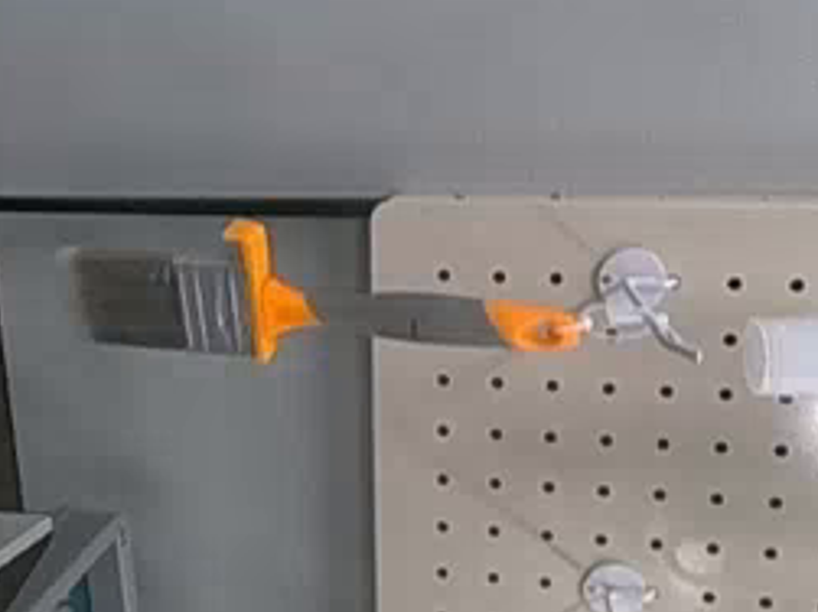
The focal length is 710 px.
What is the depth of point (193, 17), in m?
0.402
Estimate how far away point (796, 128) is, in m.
0.357
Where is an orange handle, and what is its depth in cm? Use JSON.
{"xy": [539, 330], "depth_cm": 30.2}
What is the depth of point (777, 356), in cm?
25.5
